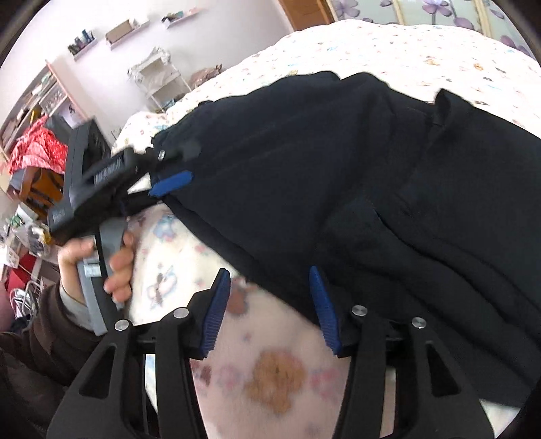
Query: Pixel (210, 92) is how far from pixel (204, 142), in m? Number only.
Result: 0.384
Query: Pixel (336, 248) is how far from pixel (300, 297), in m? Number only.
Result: 0.034
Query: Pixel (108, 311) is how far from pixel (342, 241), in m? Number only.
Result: 0.212
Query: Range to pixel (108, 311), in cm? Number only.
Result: 14.2
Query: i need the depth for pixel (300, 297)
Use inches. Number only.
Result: 4.1
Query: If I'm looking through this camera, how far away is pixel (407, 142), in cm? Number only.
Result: 12.3
